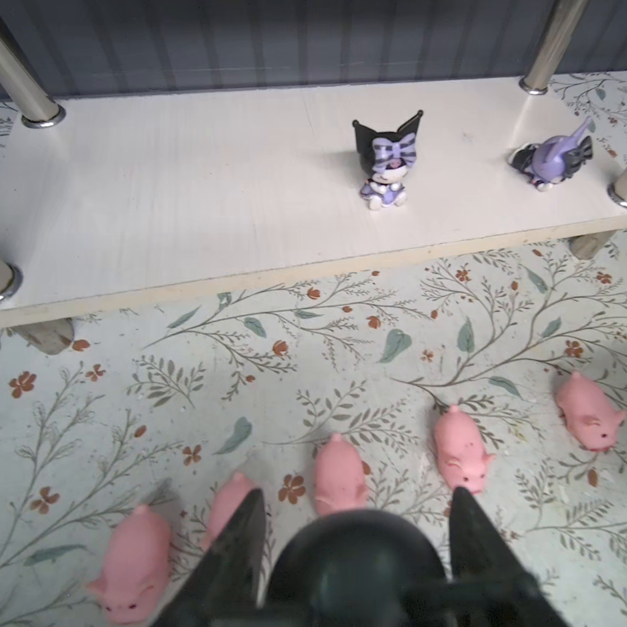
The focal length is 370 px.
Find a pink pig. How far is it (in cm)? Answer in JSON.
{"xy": [131, 582], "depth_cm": 18.3}
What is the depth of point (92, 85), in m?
0.453
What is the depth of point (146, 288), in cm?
22.6
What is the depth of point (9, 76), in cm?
26.5
